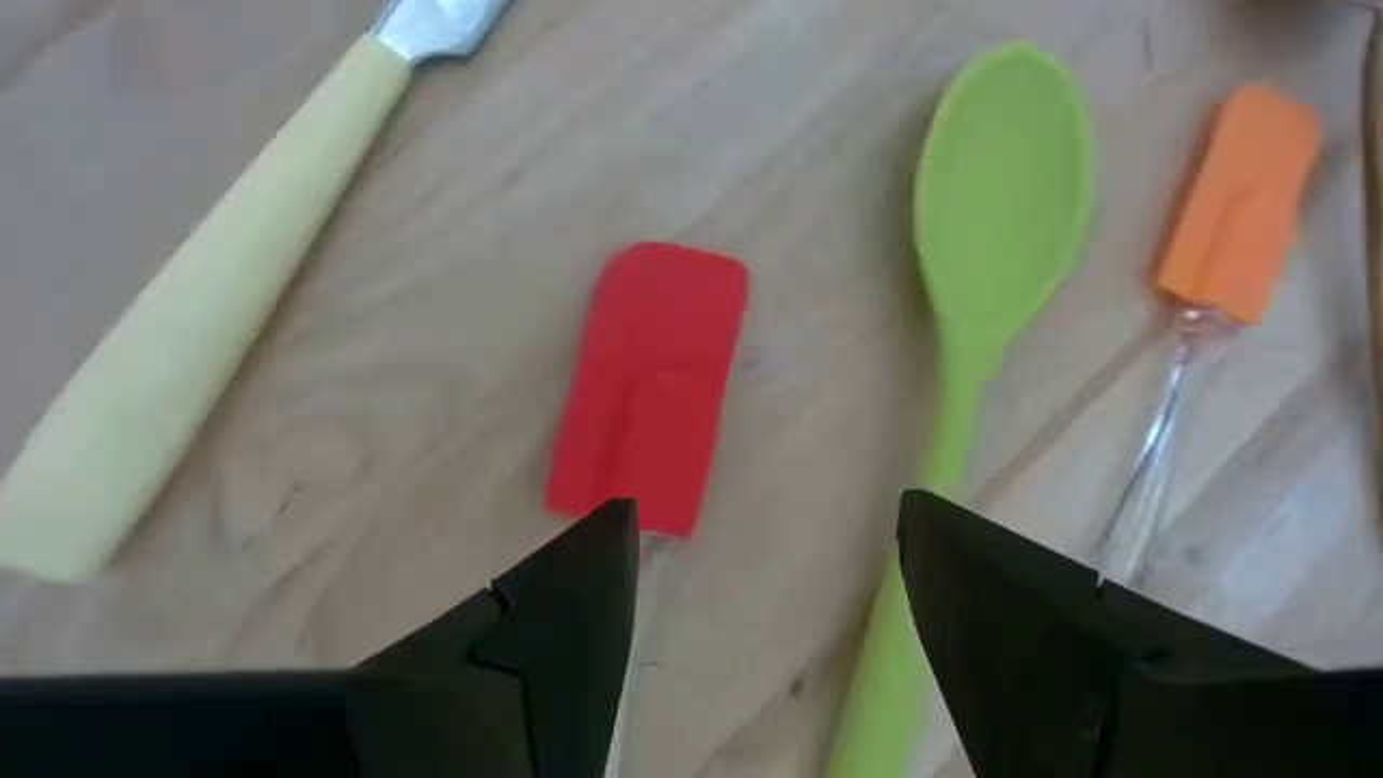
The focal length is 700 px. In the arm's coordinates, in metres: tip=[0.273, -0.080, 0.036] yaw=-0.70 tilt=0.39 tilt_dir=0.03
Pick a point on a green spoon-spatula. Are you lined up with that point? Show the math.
Green spoon-spatula: pixel (971, 282)
Going straight down, the gripper lands at: (696, 474)
Offset right in the picture ≈ 0.059 m
Offset up in the picture ≈ 0.039 m
Picture right, in the arm's axes = (cos(yaw), sin(yaw)) = (cos(-0.70), sin(-0.70)) = (0.765, -0.644)
Picture up, in the arm's axes = (-sin(yaw), cos(yaw)) = (0.644, 0.765)
Move = offset right × picture right + offset up × picture up = 0.059 × (0.765, -0.644) + 0.039 × (0.644, 0.765) = (0.070, -0.008) m
Goal = tip + move = (0.273, -0.080) + (0.070, -0.008) = (0.343, -0.088) m
Length of the move = √(0.070² + (-0.008)²) = 0.070 m
Lined up (within 0.02 m)? 0.070 ≥ 0.02, so no
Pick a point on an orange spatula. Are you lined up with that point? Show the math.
Orange spatula: pixel (1232, 195)
Going straight down, the gripper lands at: (696, 474)
Offset right in the picture ≈ 0.139 m
Offset up in the picture ≈ 0.062 m
Picture right, in the arm's axes = (cos(yaw), sin(yaw)) = (cos(-0.70), sin(-0.70)) = (0.765, -0.644)
Picture up, in the arm's axes = (-sin(yaw), cos(yaw)) = (0.644, 0.765)
Move = offset right × picture right + offset up × picture up = 0.139 × (0.765, -0.644) + 0.062 × (0.644, 0.765) = (0.146, -0.042) m
Goal = tip + move = (0.273, -0.080) + (0.146, -0.042) = (0.419, -0.122) m
Length of the move = √(0.146² + (-0.042)²) = 0.152 m
Lined up (within 0.02 m)? 0.152 ≥ 0.02, so no
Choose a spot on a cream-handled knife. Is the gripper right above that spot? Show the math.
Cream-handled knife: pixel (208, 346)
Going straight down, the gripper lands at: (696, 474)
Offset right in the picture ≈ -0.086 m
Offset up in the picture ≈ 0.028 m
Picture right, in the arm's axes = (cos(yaw), sin(yaw)) = (cos(-0.70), sin(-0.70)) = (0.765, -0.644)
Picture up, in the arm's axes = (-sin(yaw), cos(yaw)) = (0.644, 0.765)
Move = offset right × picture right + offset up × picture up = -0.086 × (0.765, -0.644) + 0.028 × (0.644, 0.765) = (-0.048, 0.077) m
Goal = tip + move = (0.273, -0.080) + (-0.048, 0.077) = (0.225, -0.003) m
Length of the move = √((-0.048)² + 0.077²) = 0.091 m
Lined up (within 0.02 m)? 0.091 ≥ 0.02, so no
